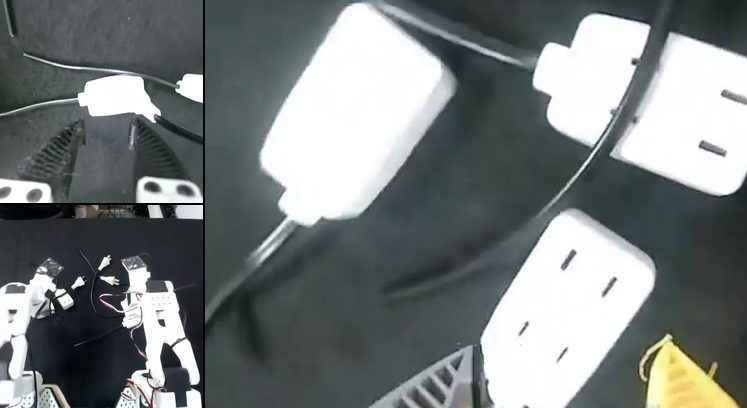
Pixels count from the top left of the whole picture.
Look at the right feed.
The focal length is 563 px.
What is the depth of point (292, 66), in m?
0.165
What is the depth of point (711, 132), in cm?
12.9
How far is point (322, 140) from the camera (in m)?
0.149
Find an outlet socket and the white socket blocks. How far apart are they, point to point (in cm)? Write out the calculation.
Outlet socket: pixel (572, 312), depth ≈ 14.2 cm
White socket blocks: pixel (355, 107), depth ≈ 14.6 cm
Difference in the image plane ≈ 7.6 cm
Depth difference = 14.6 - 14.2 = 0.4 cm
Straight-line distance = √(difference in the image plane² + depth difference²) = √(7.6² + 0.4²) = 7.6 cm
